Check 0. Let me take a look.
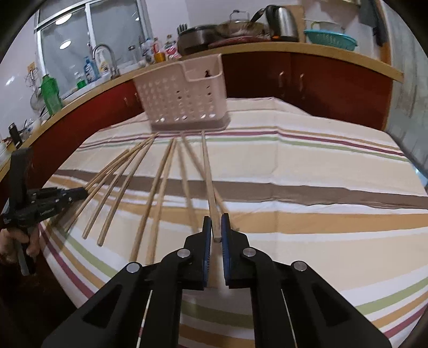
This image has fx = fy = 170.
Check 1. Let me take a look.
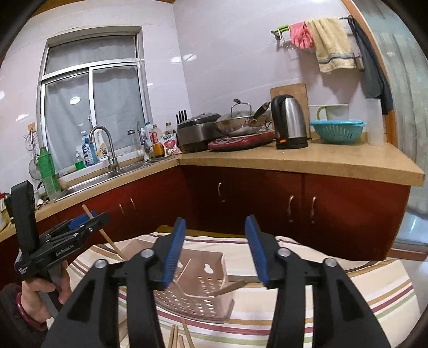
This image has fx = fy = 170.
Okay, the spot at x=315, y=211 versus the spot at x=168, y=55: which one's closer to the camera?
the spot at x=315, y=211
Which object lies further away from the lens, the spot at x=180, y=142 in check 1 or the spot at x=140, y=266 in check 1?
the spot at x=180, y=142 in check 1
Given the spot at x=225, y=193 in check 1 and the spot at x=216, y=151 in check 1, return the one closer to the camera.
the spot at x=225, y=193 in check 1
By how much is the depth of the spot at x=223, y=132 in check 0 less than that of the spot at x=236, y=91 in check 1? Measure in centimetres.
85.7 cm
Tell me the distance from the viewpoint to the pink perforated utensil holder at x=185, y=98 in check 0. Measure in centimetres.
27.2 cm
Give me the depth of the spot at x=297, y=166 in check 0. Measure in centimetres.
19.7 cm
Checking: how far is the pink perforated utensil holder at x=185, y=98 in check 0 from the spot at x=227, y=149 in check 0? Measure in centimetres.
12.7 cm
